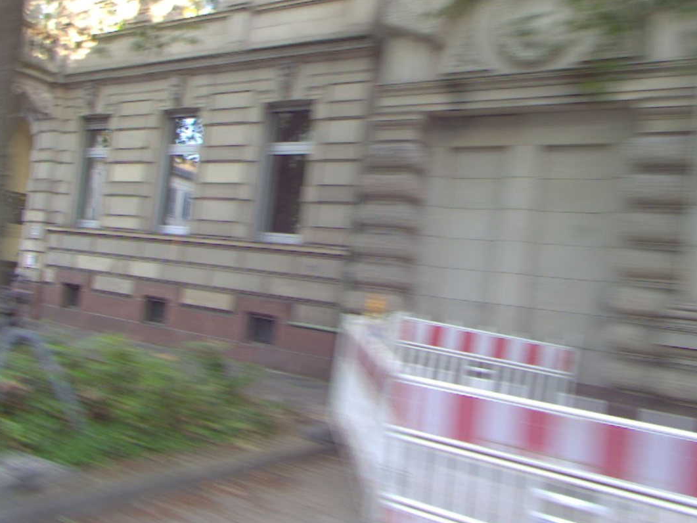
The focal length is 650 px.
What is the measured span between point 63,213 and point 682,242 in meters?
11.5

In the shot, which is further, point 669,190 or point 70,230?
point 70,230

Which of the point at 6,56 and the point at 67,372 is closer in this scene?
the point at 6,56

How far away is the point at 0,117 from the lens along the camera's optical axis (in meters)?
4.33

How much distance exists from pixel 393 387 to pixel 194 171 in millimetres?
10260

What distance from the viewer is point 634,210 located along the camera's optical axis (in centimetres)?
746

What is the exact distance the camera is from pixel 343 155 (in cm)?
964

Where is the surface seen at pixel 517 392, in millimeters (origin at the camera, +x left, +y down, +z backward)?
(-909, 678, -3413)

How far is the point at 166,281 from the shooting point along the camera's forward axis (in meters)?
11.5

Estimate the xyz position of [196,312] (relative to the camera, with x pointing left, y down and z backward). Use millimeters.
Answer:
(2535, 829, -10944)

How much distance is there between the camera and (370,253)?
9029mm

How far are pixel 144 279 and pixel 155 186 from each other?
1664 mm

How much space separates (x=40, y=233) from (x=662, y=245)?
1180 cm

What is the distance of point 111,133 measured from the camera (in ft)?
42.2

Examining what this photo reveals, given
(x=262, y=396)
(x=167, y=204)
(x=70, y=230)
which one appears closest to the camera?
(x=262, y=396)

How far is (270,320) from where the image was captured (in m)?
10.1

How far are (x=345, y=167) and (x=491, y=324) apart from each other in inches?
122

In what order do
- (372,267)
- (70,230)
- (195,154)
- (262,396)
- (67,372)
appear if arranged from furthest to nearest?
(70,230) → (195,154) → (372,267) → (262,396) → (67,372)

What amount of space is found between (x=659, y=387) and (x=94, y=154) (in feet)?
37.2

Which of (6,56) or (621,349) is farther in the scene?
(621,349)

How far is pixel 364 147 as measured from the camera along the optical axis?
9.49 m

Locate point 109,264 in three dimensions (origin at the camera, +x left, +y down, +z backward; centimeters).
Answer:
(447, 7, -1241)

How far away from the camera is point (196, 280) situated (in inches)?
435
